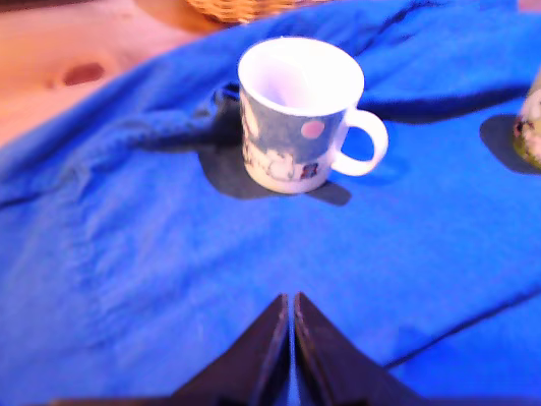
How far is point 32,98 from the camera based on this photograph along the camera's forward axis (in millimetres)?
381

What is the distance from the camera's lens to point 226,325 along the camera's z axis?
0.266m

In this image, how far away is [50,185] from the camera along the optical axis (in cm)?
31.3

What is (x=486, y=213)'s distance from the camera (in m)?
0.331

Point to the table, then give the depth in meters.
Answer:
(13, 80), 0.394 meters

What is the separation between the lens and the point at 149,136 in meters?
0.320

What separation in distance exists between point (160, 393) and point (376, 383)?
0.189 meters

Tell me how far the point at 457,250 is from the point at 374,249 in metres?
0.054

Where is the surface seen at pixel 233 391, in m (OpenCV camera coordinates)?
(-0.006, 0.032, 0.078)

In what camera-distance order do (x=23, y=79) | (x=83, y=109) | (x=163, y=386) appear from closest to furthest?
(x=163, y=386) → (x=83, y=109) → (x=23, y=79)

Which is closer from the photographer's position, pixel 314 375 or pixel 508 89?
pixel 314 375

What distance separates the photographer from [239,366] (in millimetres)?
87

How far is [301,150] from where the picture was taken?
0.950 feet

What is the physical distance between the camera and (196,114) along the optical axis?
32.7 cm

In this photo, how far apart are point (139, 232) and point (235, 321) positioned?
0.287 ft

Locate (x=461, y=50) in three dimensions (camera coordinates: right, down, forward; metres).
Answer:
(0.169, -0.135, 0.409)

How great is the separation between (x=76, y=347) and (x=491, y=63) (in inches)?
15.26
